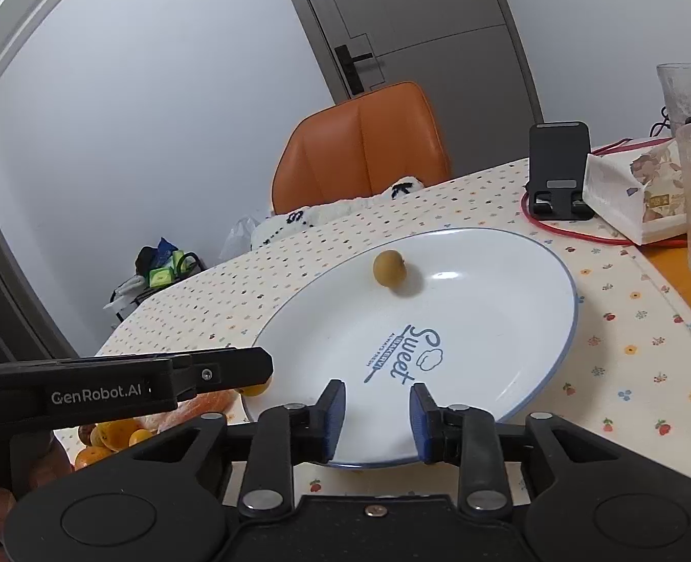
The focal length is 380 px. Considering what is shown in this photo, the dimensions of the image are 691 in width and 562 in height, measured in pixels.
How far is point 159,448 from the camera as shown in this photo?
73 millimetres

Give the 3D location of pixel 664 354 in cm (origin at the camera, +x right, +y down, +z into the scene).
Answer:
(16.7, 3.7, 14.7)

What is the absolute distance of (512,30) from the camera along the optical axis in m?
1.305

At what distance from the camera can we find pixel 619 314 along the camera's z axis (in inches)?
7.40

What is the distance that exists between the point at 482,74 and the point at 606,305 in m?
1.612

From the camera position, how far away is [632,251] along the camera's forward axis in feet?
0.740

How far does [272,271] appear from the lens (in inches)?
19.16

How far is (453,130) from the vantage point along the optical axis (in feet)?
5.205

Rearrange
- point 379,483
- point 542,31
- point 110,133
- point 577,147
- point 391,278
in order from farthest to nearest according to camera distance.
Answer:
1. point 110,133
2. point 542,31
3. point 577,147
4. point 391,278
5. point 379,483

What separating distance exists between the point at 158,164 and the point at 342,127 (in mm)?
1380

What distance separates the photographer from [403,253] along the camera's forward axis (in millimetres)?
302

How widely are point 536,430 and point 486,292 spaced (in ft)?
0.588

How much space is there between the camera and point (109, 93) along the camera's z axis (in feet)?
5.238

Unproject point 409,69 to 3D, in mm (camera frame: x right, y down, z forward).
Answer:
(261, -926, 1474)

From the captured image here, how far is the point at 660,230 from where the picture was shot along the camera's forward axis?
207 millimetres

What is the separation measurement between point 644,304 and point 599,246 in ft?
0.267

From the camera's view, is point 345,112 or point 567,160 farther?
point 345,112

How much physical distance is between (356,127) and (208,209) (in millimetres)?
1290

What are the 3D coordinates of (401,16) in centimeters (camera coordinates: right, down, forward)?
(21.6, -114.8, 135.5)

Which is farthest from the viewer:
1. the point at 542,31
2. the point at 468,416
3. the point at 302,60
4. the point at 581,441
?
the point at 302,60

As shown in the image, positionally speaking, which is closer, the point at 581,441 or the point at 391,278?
the point at 581,441

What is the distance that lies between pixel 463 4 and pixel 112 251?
2319mm

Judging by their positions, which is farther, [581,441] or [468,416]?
[468,416]
